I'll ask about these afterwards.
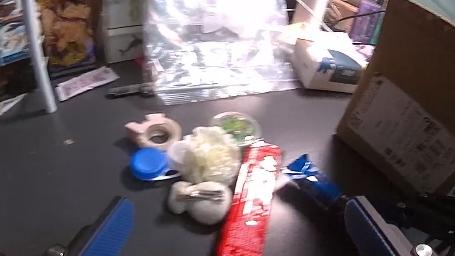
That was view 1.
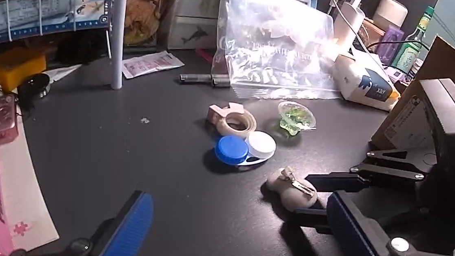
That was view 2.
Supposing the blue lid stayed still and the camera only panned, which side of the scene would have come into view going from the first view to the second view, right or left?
left
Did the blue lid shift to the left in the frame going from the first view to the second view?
no
